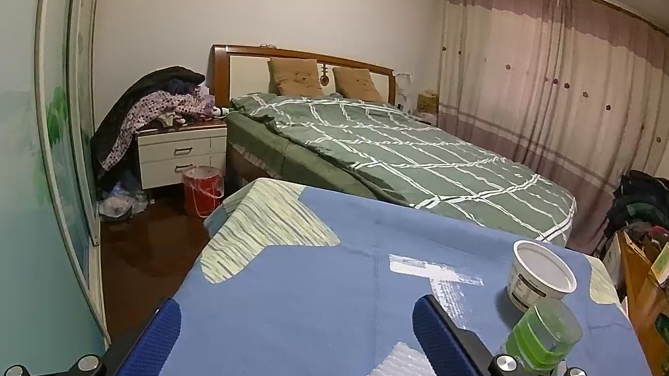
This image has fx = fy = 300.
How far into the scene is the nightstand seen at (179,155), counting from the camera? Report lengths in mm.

1739 mm

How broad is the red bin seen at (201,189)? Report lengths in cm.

24.5 cm

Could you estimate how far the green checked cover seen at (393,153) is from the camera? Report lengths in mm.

1403 mm

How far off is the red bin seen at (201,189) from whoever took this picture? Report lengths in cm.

173.1 cm

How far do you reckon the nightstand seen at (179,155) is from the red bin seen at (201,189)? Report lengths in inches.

10.6 in

